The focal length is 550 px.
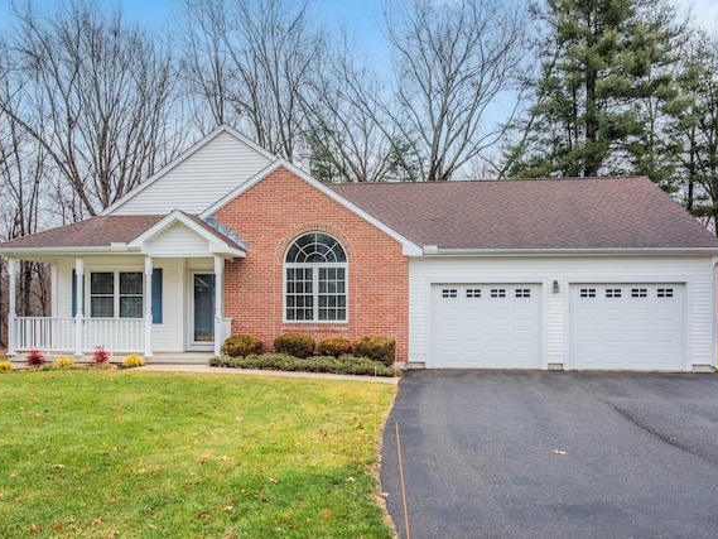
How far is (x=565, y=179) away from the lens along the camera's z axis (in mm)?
17339

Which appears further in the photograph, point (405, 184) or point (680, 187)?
point (680, 187)

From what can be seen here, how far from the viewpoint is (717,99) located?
26186 millimetres

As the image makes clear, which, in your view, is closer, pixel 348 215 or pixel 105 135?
pixel 348 215

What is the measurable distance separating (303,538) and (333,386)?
612 centimetres

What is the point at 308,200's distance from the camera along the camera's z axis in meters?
13.8

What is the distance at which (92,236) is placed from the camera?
559 inches

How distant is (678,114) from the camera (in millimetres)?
25001

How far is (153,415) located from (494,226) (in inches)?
392

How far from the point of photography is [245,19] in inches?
1072

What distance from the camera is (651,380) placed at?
462 inches

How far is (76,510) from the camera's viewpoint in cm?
451

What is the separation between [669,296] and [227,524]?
12.4m

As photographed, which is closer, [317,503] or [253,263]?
[317,503]

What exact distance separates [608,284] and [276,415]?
9.26 metres

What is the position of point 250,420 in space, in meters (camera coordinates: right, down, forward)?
(-1.49, 2.08, 7.55)

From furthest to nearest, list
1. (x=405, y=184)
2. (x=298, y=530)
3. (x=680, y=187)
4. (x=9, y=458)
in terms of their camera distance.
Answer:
1. (x=680, y=187)
2. (x=405, y=184)
3. (x=9, y=458)
4. (x=298, y=530)

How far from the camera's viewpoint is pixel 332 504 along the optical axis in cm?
473

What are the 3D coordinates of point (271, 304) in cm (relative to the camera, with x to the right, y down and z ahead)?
(-219, 89, 1378)

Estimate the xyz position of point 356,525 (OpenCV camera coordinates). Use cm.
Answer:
(-2, 202, 431)

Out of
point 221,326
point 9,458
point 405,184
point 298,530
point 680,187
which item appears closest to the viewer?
point 298,530

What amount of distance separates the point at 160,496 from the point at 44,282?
27314 mm

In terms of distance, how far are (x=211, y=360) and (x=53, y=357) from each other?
412 centimetres
